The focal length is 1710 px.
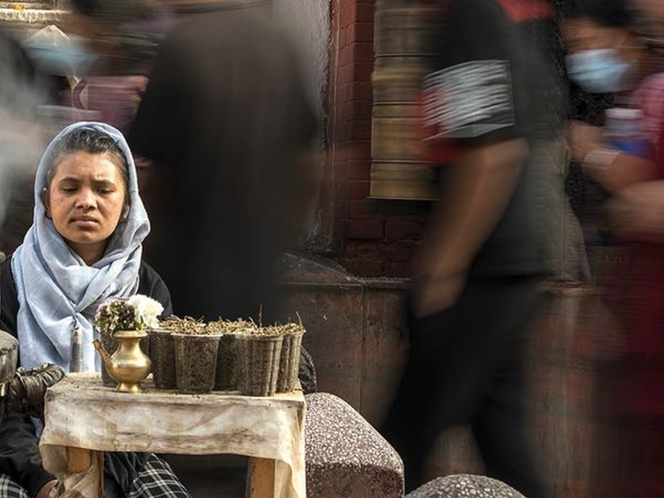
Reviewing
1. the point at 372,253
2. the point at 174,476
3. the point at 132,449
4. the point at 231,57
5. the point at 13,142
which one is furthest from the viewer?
the point at 372,253

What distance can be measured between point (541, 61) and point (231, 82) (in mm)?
964

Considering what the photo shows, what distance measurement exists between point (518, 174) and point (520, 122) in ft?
0.50

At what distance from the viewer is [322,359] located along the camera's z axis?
7474 millimetres

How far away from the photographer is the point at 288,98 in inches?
216

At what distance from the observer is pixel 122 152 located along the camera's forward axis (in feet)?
14.7

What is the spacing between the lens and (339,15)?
8464mm

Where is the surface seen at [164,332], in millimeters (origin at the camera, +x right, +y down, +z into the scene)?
(-354, 175, 3590)

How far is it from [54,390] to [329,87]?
513 centimetres

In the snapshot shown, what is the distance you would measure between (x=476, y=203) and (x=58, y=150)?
1262mm

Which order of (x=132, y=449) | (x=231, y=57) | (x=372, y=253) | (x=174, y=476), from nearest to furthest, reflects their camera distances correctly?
(x=132, y=449) < (x=174, y=476) < (x=231, y=57) < (x=372, y=253)

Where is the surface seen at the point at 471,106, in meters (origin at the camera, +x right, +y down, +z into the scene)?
(0.40, -0.41, 4.98)

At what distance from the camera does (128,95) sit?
5950 millimetres

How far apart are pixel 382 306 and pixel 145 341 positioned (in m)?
3.96

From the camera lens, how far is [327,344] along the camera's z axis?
7.49 meters

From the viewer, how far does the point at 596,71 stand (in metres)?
7.47

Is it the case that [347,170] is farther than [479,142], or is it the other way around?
[347,170]

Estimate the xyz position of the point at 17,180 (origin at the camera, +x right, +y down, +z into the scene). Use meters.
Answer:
(-1.23, -0.27, 6.67)

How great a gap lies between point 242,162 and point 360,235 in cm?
259

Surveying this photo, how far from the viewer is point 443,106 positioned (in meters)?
5.02

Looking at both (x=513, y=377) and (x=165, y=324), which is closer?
(x=165, y=324)

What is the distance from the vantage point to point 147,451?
3723mm
